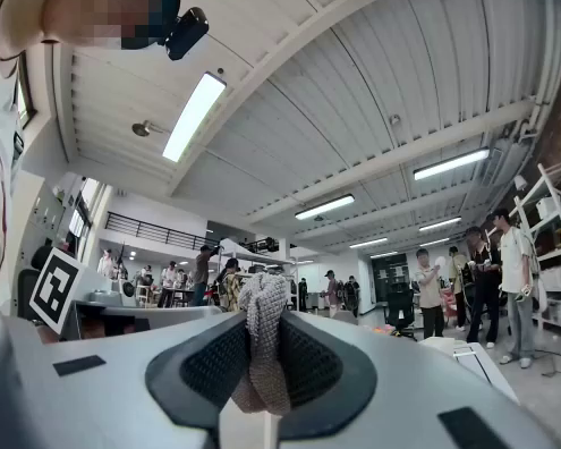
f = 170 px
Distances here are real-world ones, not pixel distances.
Q1. Measure the straight-line distance from the spot at (409, 305) to the spot at (314, 285). Tell me briefly.
A1. About 3.35 metres apart.

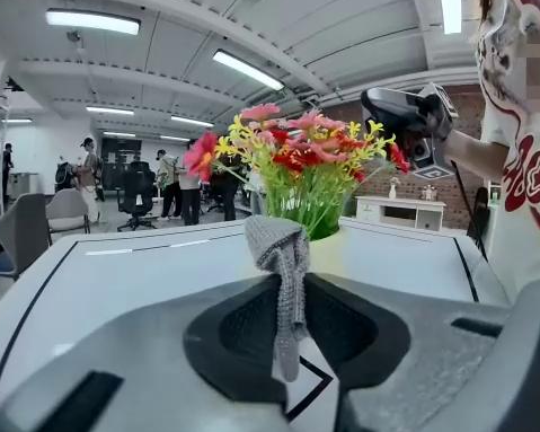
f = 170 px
Q2. Measure the straight-line distance from the spot at (427, 147) to the spot at (343, 114). Tell me briefly.
A2. About 3.45 metres apart.

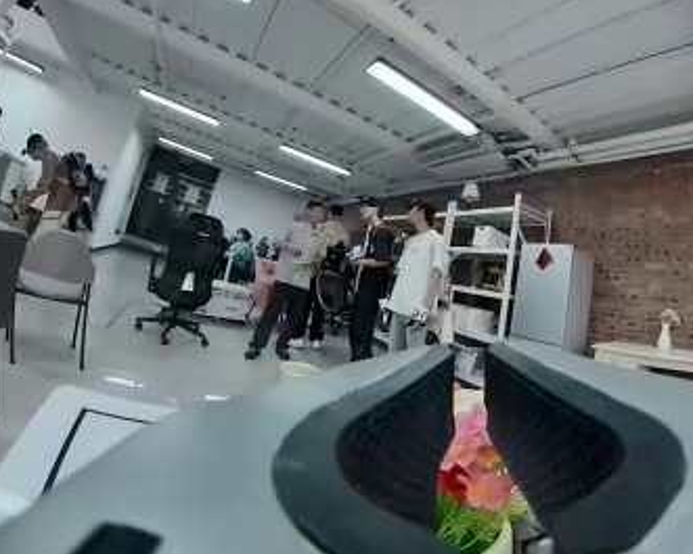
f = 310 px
Q3. Measure the straight-line distance from the spot at (289, 21) to the spot at (474, 277). Tell me briefly.
A3. About 3.48 metres apart.

